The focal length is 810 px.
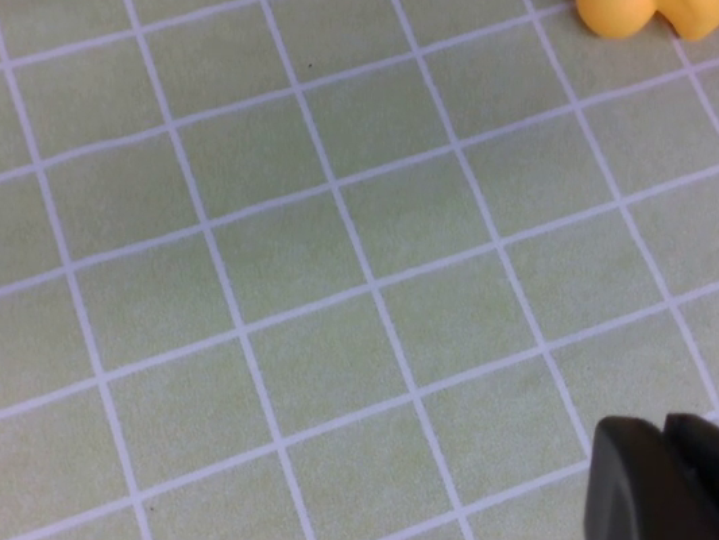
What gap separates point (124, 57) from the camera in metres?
0.305

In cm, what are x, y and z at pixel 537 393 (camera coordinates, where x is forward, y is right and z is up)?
(27.9, 6.0, -4.2)

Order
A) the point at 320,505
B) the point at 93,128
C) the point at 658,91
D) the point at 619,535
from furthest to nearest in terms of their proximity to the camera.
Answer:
the point at 658,91, the point at 93,128, the point at 320,505, the point at 619,535

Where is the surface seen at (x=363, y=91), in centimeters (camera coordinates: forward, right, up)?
(30.8, 0.2, 6.8)

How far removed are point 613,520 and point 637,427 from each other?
1.3 centimetres

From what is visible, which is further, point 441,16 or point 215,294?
point 441,16

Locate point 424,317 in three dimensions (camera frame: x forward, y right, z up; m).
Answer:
(0.284, 0.023, -0.017)

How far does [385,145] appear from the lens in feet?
0.992

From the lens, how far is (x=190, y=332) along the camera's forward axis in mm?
276

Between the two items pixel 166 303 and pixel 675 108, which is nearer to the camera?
pixel 166 303

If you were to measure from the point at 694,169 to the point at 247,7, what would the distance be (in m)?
0.179

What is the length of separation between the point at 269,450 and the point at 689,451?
18.5cm

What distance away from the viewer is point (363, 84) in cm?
30.9

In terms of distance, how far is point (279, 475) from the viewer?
0.265 meters

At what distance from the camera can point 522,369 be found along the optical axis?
281 mm

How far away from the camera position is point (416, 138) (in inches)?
11.97

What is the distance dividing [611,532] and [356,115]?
22.3 centimetres

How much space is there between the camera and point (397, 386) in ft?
0.907

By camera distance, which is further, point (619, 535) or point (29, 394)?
point (29, 394)

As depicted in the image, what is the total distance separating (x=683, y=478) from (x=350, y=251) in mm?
202

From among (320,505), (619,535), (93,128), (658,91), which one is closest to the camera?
(619,535)

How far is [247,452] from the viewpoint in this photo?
0.267 m

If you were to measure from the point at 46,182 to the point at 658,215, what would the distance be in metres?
0.221
